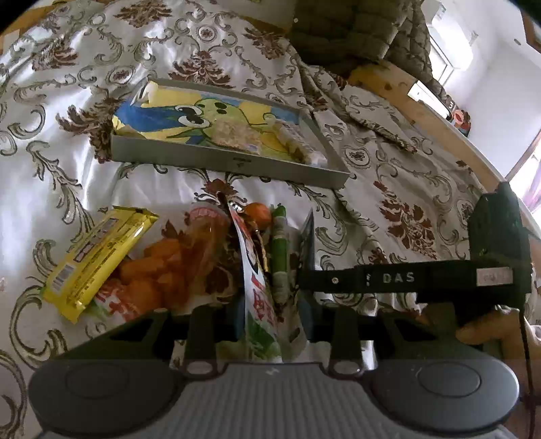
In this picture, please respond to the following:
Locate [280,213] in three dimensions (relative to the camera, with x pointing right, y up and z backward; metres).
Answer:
(0.008, 0.025, -0.309)

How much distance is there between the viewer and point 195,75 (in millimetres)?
484

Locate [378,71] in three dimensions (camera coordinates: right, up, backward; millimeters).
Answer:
(356, 554, -667)

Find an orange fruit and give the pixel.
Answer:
[258, 214]

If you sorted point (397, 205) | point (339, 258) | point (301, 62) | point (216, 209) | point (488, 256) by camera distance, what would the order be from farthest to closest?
point (301, 62) > point (397, 205) > point (339, 258) > point (216, 209) > point (488, 256)

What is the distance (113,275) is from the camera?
153 millimetres

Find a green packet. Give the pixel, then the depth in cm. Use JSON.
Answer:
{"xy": [280, 243], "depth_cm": 27.5}

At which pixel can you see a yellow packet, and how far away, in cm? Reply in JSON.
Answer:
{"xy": [98, 256], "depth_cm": 14.7}

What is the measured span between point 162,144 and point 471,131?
3.15 meters

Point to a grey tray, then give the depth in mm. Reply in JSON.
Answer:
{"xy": [236, 162], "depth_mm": 311}

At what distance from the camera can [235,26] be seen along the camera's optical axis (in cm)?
56.5

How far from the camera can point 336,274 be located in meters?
0.18

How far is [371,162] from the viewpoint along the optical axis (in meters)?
0.50

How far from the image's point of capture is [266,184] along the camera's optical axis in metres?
0.34

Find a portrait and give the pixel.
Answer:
[255, 280]

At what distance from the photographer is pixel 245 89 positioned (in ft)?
1.78

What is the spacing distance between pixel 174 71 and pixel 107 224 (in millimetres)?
458

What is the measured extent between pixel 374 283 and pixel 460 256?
0.44m

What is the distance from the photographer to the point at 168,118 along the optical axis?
0.36 m

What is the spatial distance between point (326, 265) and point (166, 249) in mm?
192

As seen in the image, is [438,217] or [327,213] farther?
[438,217]

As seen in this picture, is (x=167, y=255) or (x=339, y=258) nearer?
(x=167, y=255)

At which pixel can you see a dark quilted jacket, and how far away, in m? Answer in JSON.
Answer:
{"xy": [355, 30], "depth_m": 0.615}
